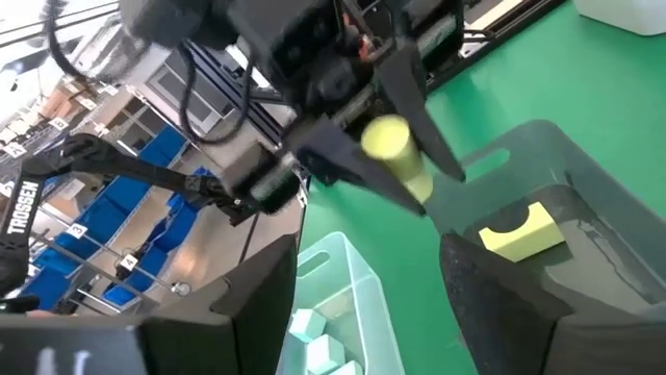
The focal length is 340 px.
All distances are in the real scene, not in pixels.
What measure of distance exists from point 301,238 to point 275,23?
0.473 m

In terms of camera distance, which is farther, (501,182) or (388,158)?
(501,182)

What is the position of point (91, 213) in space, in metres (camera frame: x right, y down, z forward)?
(-2.035, 0.199, 2.794)

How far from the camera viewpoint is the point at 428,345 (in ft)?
1.044

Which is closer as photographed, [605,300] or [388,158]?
[388,158]

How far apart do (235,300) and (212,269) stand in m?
3.141

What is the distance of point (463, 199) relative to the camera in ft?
1.157

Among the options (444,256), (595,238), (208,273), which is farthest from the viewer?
(208,273)

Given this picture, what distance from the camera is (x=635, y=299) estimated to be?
23.8 centimetres

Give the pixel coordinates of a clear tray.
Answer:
(568,225)

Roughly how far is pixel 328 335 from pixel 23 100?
14.013 feet

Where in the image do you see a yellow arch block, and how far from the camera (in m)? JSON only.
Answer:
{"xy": [517, 231], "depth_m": 0.296}

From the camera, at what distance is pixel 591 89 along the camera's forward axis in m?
0.391

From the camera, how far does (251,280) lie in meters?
0.071

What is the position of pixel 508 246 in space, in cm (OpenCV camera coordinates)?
(15.3, 5.0, 29.5)

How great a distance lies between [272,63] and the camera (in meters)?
0.179

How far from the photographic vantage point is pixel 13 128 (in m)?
3.120

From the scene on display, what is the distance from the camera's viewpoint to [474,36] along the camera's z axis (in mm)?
615

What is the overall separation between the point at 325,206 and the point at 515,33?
1.461 feet
